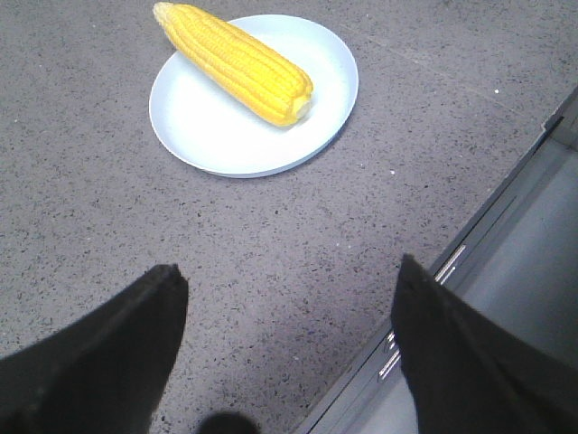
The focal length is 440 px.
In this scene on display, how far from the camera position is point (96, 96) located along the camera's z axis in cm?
43.3

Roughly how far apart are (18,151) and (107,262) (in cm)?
16.0

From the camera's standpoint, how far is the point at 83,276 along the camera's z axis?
1.095 ft

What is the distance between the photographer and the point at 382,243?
31.6cm

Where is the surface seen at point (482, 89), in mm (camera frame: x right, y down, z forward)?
(162, -90, 375)

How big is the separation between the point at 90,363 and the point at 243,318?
233mm

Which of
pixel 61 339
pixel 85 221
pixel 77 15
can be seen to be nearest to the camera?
pixel 61 339

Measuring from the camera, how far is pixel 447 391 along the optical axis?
8.7 centimetres

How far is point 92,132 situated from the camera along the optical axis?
0.409 m

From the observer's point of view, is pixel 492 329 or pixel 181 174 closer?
pixel 492 329

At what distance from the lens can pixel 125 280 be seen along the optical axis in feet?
1.073

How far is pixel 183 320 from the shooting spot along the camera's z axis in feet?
0.384

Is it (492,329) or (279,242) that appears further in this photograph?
(279,242)

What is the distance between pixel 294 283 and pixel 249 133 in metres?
0.140

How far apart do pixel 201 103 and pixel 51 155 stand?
14.3 centimetres

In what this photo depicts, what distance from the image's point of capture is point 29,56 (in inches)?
18.89

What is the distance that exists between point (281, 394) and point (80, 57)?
392 mm

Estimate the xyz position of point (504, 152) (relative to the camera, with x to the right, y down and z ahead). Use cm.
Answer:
(16.4, -3.4, 34.1)

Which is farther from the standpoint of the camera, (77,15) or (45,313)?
(77,15)

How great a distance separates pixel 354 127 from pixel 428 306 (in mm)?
287

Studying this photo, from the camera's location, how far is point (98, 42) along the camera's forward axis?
1.563ft

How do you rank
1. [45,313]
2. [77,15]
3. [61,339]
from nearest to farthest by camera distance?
[61,339] → [45,313] → [77,15]

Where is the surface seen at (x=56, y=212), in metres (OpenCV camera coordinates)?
(-0.192, 0.013, 0.367)
